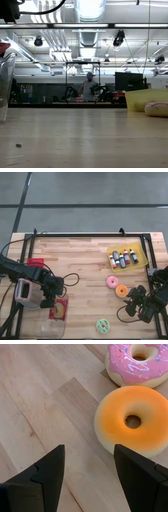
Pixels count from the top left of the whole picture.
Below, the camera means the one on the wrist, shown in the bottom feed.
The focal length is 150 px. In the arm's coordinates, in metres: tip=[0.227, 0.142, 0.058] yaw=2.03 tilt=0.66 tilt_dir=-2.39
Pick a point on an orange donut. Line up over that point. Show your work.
Orange donut: at (135, 420)
Where the gripper would land: (101, 459)
Gap right in the image ≈ 0.041 m
Gap up in the image ≈ 0.042 m
Image right, in the arm's axes = (cos(yaw), sin(yaw)) = (cos(2.03), sin(2.03)) = (-0.443, 0.896)
Image up, in the arm's axes = (-sin(yaw), cos(yaw)) = (-0.896, -0.443)
Move = gap right × image right + gap up × image up = 0.041 × (-0.443, 0.896) + 0.042 × (-0.896, -0.443) = (-0.056, 0.018) m
Target = tip + move = (0.227, 0.142) + (-0.056, 0.018) = (0.171, 0.160) m
Length of the move = √((-0.056)² + 0.018²) = 0.059 m
Lined up to begin with (within 0.02 m)? 0.059 ≥ 0.02, so no
